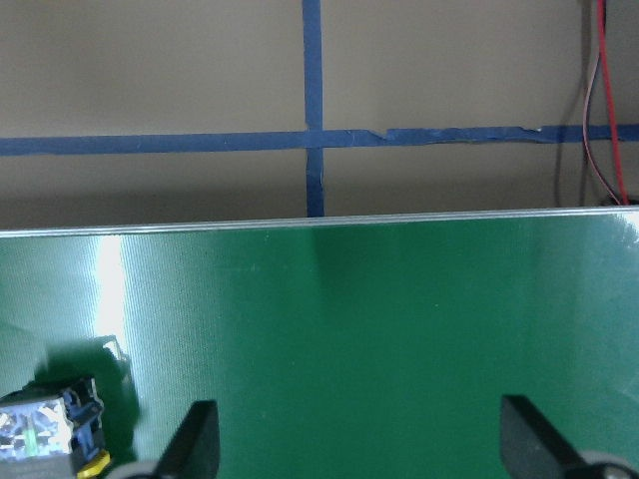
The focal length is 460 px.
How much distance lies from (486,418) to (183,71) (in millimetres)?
241

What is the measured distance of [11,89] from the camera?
258 millimetres

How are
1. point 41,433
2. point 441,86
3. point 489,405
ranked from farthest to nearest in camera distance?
point 441,86 > point 489,405 > point 41,433

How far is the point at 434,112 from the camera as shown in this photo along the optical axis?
0.875ft

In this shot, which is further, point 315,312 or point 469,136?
point 469,136

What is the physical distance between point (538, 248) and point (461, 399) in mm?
79

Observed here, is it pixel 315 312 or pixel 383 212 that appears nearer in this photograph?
pixel 315 312

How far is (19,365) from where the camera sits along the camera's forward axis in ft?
0.694

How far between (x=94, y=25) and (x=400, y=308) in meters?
0.224

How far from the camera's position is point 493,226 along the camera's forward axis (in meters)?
0.207

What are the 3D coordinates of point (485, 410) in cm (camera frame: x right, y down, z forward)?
(7.8, 8.1, 22.0)

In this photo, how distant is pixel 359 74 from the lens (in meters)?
0.262

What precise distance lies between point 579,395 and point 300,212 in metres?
0.171

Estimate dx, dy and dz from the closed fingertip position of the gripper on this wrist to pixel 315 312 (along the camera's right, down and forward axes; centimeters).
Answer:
(-1.5, -2.4, 5.2)

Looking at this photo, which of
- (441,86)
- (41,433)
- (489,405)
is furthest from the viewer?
(441,86)

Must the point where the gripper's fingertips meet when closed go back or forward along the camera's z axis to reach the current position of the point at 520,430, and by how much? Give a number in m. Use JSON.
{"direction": "back", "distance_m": 0.031}

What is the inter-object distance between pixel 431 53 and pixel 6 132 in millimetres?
245

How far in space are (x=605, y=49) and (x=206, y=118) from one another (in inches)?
9.08

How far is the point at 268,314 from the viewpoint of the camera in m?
0.211

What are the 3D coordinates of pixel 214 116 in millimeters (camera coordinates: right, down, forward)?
(-61, -70, 264)

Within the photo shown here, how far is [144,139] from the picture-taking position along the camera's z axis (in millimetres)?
265

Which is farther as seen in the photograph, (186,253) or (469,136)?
(469,136)

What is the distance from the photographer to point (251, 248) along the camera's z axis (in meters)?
0.206

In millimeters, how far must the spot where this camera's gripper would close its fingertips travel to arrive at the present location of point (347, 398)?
60

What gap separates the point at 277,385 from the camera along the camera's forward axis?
216 millimetres

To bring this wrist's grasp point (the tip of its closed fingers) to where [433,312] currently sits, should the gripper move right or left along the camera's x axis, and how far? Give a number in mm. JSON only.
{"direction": "right", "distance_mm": 40}

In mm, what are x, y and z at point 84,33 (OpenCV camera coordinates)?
(-131, -114, 255)
